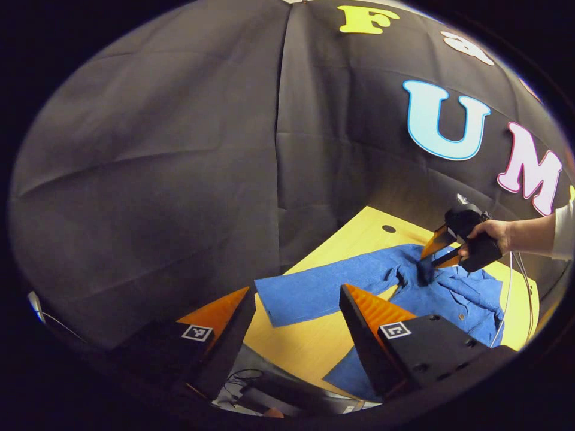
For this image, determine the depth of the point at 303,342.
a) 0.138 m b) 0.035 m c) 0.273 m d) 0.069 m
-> c) 0.273 m
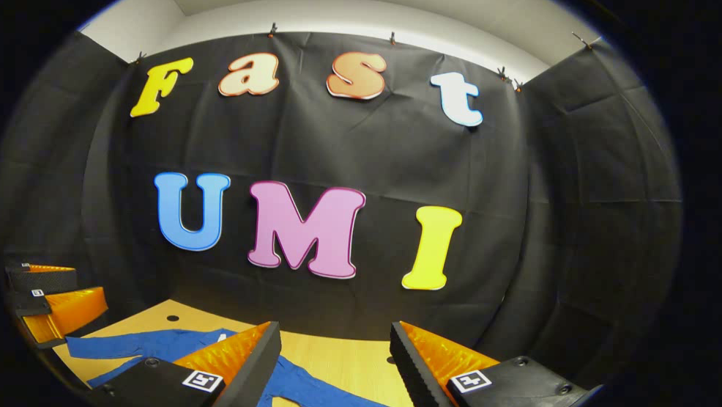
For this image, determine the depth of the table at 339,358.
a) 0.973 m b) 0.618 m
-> b) 0.618 m
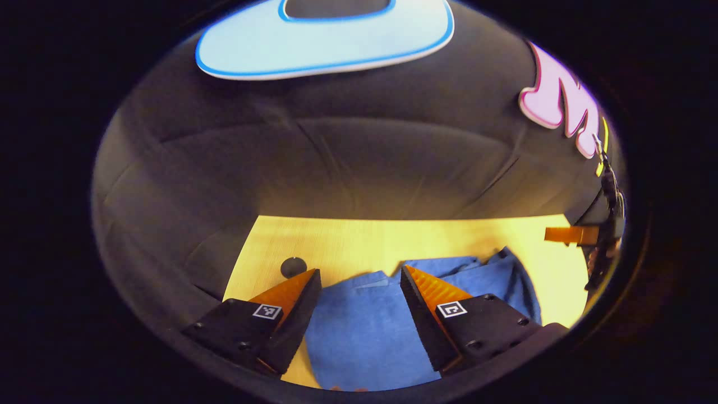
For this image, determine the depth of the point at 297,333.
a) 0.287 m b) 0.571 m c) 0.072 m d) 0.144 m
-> c) 0.072 m
